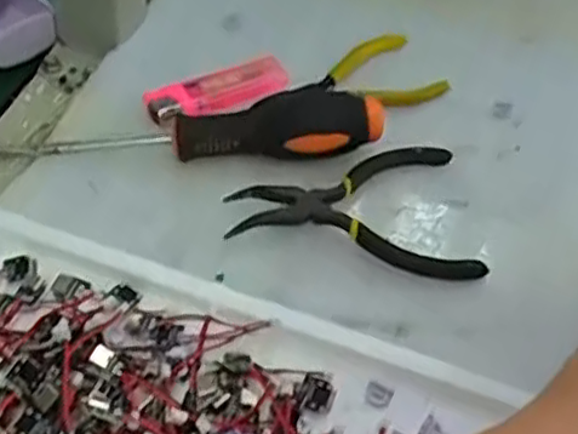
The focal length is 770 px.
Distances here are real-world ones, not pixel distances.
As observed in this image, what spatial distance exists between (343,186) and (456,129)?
0.088 meters

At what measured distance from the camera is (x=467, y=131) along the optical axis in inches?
16.81

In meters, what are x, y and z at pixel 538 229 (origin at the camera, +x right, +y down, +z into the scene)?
(0.126, 0.006, 0.390)

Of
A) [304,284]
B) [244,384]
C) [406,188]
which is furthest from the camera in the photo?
[406,188]

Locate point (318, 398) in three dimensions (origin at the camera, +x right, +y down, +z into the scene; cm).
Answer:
(1.1, 6.9, 29.4)

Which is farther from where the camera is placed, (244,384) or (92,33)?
(92,33)

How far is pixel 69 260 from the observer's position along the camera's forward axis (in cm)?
32.5

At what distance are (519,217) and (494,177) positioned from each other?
2.7cm

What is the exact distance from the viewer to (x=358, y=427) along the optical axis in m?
0.291

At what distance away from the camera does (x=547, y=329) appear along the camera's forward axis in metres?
0.340

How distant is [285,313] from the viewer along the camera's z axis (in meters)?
0.312

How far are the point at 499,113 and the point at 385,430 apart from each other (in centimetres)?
21.4

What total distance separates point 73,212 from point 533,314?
0.218 metres

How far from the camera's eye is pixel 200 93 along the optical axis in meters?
0.412

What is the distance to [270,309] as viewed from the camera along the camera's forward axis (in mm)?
312

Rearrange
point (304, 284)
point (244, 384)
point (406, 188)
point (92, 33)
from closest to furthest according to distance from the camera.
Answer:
point (244, 384) → point (304, 284) → point (406, 188) → point (92, 33)

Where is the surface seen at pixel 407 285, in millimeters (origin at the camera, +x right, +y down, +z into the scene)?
(54, 31, 352)

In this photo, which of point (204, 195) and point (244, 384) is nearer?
point (244, 384)

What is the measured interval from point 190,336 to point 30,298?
0.217 ft

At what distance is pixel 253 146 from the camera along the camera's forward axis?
0.388 m

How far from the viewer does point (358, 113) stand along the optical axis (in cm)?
38.4

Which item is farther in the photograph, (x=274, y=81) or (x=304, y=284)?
(x=274, y=81)

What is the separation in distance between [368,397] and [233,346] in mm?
56
